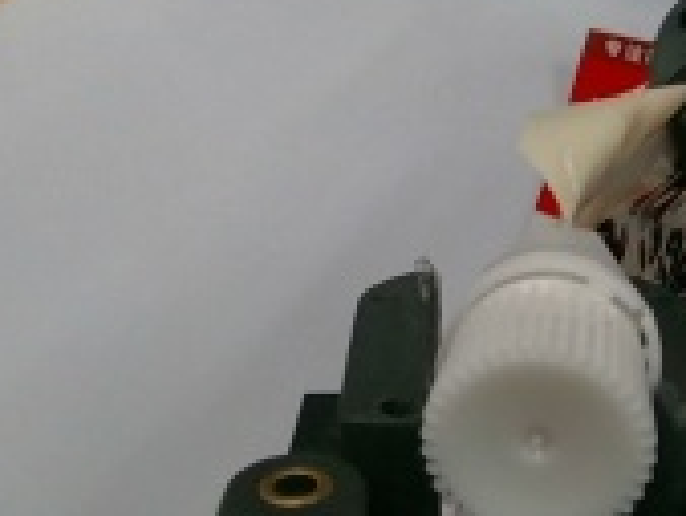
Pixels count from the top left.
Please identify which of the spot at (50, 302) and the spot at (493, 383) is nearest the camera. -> spot at (493, 383)
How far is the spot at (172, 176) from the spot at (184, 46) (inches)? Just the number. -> 3.5
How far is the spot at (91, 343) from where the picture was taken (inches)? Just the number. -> 12.2
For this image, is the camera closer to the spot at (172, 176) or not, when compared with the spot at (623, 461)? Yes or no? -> no
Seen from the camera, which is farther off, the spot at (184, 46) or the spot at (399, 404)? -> spot at (184, 46)
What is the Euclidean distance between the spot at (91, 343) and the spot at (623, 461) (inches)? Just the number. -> 10.3
